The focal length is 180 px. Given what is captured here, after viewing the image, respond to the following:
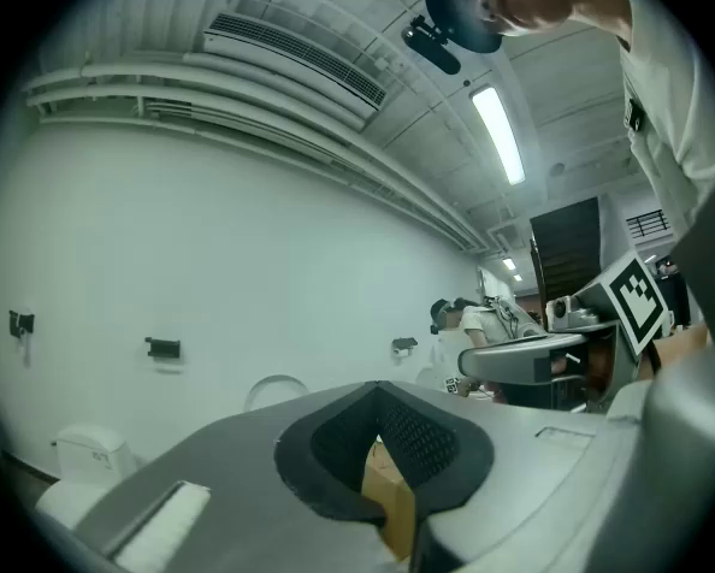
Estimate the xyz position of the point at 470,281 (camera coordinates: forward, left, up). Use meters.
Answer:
(3.147, -2.172, 0.101)

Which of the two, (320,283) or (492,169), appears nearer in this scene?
(320,283)

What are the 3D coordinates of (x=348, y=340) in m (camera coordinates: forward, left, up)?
(1.341, 0.070, -0.405)

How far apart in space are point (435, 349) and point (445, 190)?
6.649ft

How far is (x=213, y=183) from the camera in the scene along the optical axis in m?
0.95

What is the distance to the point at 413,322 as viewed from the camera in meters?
1.83

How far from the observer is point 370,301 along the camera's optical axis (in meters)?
1.54

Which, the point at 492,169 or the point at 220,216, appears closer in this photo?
the point at 220,216

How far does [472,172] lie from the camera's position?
169.6 centimetres

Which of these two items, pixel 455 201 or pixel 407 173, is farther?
pixel 455 201

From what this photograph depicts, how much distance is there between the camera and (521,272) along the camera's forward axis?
14.379 ft

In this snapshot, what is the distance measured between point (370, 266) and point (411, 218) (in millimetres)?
1128

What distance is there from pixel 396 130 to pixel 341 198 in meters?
0.83

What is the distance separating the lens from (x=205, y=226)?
89.6cm

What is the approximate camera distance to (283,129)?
3.342 feet

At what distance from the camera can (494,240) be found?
9.043ft

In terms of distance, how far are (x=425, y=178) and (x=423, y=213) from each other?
446 millimetres
